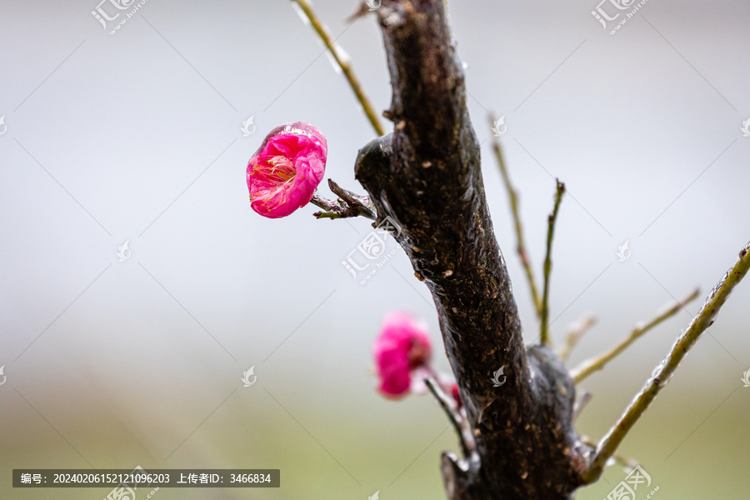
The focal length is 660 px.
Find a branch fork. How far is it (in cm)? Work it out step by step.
Position in the image: (342, 204)
Edge pixels: (310, 200), (374, 208)
Size in the image = √((374 - 310)² + (208 - 200)²) = 64 px
Physical size ≈ 1.5 cm
Distance = focal length × physical size / size in the image = 660 × 1.5 / 64 = 15.5 cm
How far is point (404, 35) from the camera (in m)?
0.12
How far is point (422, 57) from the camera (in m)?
0.12
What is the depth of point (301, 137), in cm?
16.4
